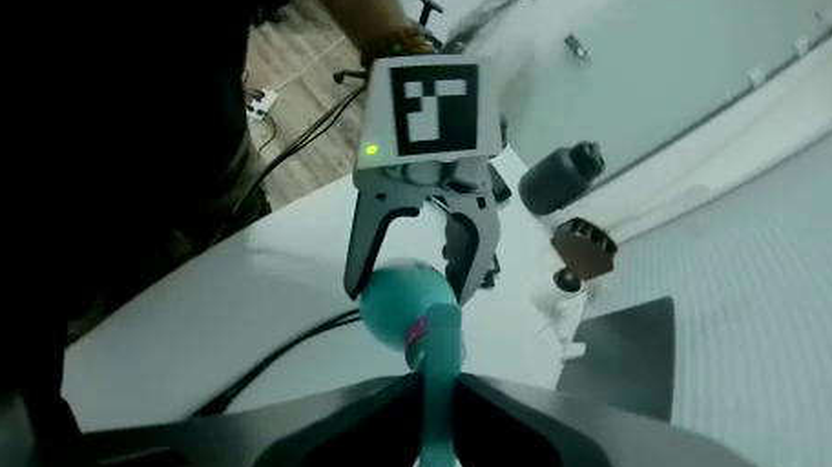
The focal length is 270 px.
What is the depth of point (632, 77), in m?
1.258
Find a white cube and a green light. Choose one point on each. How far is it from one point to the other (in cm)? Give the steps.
White cube: pixel (436, 114), depth ≈ 16.2 cm
Green light: pixel (373, 150), depth ≈ 16.6 cm
Difference across the image ≈ 4.6 cm
Depth difference = 16.6 − 16.2 = 0.4 cm
Distance = √(difference across the image² + depth difference²) = √(4.6² + 0.4²) = 4.6 cm
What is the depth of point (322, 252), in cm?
40.5
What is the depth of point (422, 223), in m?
0.545
